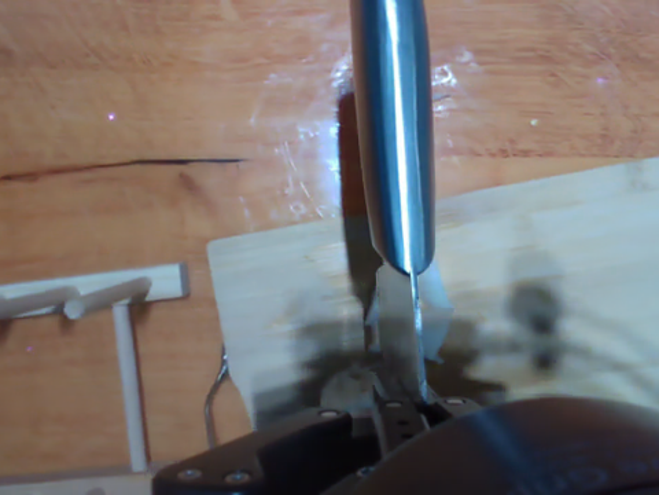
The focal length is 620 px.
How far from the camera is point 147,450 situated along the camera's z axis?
367 mm

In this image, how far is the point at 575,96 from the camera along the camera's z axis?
366mm

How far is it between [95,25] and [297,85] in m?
0.13

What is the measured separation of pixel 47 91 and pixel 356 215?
0.656ft

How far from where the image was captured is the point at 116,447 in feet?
1.21

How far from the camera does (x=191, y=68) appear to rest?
1.200 feet

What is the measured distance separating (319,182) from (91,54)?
0.16 m

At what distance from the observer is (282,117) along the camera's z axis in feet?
1.20

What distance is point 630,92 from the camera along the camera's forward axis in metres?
0.36

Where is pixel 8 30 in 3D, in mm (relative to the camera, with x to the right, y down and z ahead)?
(-193, -130, 366)

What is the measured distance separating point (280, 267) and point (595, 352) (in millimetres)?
179

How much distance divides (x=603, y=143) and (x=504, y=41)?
0.08m

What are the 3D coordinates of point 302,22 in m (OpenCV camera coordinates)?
(-0.016, -0.132, 0.365)

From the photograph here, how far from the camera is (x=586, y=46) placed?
36.5cm

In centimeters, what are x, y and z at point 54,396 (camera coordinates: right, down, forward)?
(-16.7, 9.0, 36.9)

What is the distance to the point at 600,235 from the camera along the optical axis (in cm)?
35.0

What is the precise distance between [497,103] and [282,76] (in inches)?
4.96

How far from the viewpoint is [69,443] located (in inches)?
14.55
